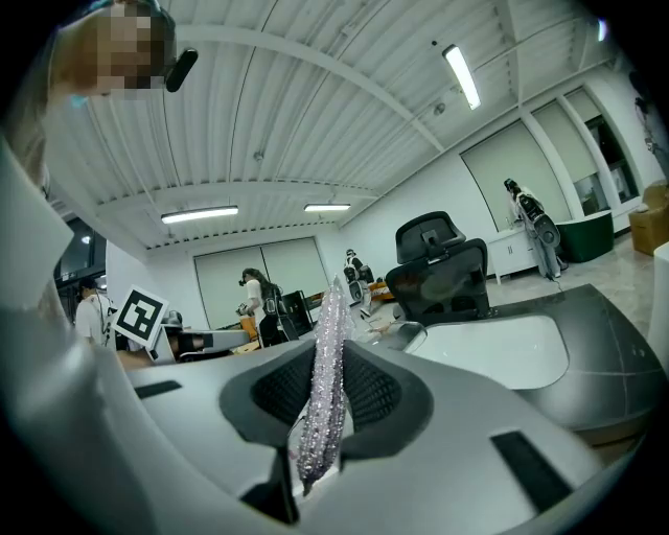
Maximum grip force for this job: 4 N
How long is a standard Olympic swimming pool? It is 50 metres long.
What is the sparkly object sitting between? It is between the gripper's two black textured fingers.
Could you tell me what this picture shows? It is a fisheye view from a gripper holding a long, glittery, pale purple object in a white-walled room with a black office chair, a dark table and people in the background.
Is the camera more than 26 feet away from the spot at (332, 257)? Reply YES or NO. NO
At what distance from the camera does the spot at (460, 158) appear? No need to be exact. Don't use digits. Eight feet
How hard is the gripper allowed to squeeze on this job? It may squeeze with up to 4 N.
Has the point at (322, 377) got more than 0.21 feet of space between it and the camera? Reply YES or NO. YES
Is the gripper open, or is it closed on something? It is closed around a sparkly, elongated object.
